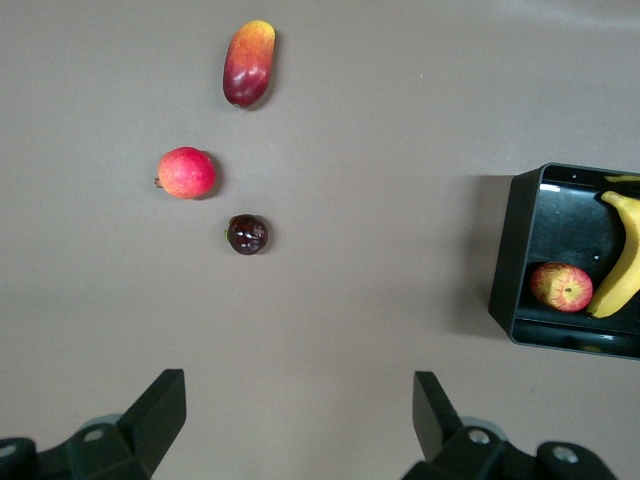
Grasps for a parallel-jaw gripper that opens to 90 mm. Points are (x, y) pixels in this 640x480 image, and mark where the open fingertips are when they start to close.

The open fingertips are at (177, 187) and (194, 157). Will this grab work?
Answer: No

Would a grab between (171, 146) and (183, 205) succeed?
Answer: Yes

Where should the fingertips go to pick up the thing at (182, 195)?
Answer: [[185, 204], [192, 142]]

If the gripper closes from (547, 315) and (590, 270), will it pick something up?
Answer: Yes

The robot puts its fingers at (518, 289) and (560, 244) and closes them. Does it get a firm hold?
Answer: No

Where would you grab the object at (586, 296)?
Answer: [[546, 312], [572, 258]]

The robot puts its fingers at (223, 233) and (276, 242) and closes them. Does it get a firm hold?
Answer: Yes

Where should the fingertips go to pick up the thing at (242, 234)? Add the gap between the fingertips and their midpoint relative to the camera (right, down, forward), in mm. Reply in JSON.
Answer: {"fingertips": [[239, 208], [260, 258]], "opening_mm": 82, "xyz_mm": [-112, -16, 592]}

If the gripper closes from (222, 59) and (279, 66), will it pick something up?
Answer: Yes

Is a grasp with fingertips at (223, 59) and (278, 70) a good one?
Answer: Yes

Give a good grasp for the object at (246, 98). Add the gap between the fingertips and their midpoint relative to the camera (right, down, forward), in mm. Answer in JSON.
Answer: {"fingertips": [[221, 61], [278, 70]], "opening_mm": 84, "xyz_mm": [-106, -258, 560]}

